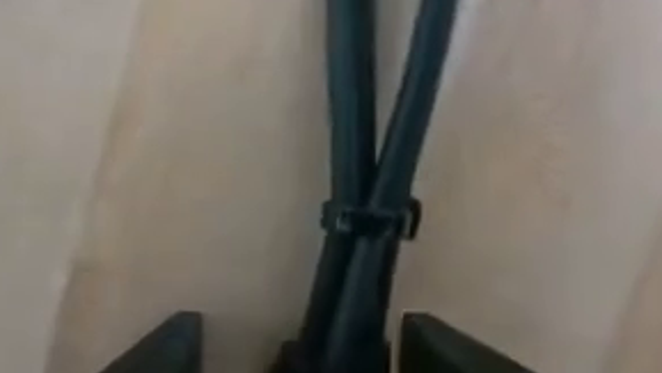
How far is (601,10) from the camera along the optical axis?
11.1 cm

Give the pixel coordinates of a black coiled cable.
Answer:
(347, 323)

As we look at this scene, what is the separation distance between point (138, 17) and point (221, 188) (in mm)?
24

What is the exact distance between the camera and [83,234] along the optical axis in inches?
3.63

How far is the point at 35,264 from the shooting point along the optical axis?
90 millimetres

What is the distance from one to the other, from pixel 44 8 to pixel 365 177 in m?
0.044

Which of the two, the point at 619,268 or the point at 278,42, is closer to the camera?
the point at 278,42

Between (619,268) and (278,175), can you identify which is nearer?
(278,175)

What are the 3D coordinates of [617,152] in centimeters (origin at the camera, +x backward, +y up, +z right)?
(-11.7, 0.5, 4.2)

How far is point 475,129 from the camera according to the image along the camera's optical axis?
0.350 ft

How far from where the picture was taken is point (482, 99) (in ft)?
0.348

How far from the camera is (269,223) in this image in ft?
0.325

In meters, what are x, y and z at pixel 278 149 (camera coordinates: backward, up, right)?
(-0.097, 0.005, -0.007)

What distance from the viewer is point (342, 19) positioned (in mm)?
92

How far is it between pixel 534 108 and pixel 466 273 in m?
0.026

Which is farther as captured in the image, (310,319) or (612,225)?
(612,225)

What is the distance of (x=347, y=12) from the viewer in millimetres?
92

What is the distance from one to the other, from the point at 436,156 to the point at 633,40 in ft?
0.113
